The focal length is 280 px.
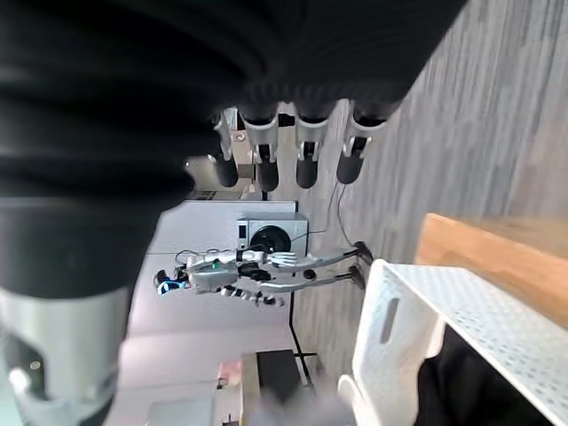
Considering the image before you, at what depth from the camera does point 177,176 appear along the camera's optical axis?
0.222 feet

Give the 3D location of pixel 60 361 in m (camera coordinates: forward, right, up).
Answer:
(0.077, -0.057, -0.037)

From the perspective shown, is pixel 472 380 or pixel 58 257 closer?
pixel 58 257

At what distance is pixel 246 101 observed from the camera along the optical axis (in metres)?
0.071

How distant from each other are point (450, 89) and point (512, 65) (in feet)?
0.767

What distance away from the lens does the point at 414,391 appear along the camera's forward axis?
47.1 cm

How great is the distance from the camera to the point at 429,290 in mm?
340

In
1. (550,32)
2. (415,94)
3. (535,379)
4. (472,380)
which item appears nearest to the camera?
(535,379)

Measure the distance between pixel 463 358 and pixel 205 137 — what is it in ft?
1.401

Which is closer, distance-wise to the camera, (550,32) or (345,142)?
(345,142)

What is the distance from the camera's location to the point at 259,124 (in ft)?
0.442

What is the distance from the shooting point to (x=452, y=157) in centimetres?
101.5

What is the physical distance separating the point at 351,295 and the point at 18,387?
6.361 feet

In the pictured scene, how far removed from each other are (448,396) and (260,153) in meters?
0.395

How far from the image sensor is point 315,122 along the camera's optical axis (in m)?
0.134

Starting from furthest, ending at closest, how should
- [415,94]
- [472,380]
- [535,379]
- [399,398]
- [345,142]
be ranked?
[415,94]
[399,398]
[472,380]
[535,379]
[345,142]

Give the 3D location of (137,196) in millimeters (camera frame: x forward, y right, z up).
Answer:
(63, -30, 7)

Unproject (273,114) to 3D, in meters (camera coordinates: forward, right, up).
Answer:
(0.127, 0.001, 0.051)

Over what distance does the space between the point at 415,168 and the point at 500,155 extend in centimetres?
37.8

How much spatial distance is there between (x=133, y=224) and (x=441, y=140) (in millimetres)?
1246

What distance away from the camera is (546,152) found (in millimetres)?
707

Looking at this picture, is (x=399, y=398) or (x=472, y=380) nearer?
(x=472, y=380)

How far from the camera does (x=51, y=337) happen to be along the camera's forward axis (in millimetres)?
73
